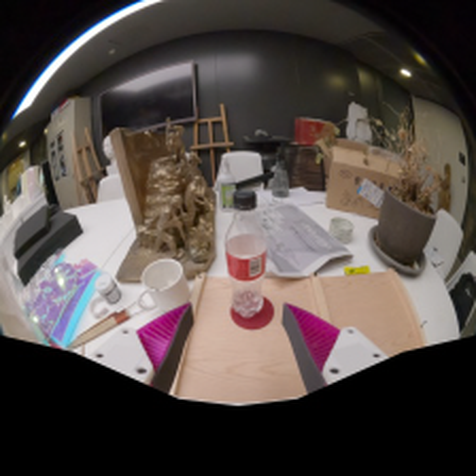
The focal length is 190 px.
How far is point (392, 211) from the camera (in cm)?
38.5
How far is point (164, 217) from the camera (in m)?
0.414
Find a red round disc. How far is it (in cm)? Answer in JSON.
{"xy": [264, 317], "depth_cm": 34.3}
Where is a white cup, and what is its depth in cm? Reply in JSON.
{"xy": [164, 279], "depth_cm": 39.1}
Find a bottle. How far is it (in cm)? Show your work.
Pixel: (245, 245)
Edge pixels: (228, 255), (264, 255)
Size in the image = 264 - 228 = 36 px
True size ≈ 5.0 cm
Distance = focal length · true size / size in the image = 190 · 5.0 / 36 = 26.4 cm
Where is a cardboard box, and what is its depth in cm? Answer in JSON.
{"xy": [349, 166], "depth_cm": 61.0}
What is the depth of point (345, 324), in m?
0.304
